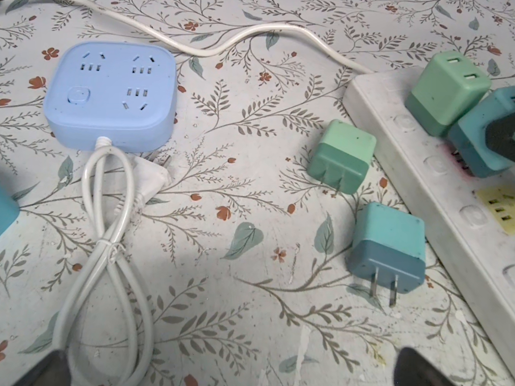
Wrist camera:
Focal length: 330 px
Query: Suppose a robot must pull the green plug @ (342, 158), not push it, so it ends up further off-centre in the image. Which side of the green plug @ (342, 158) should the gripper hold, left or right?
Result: Right
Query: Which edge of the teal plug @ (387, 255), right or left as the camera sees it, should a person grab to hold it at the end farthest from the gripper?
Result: Right
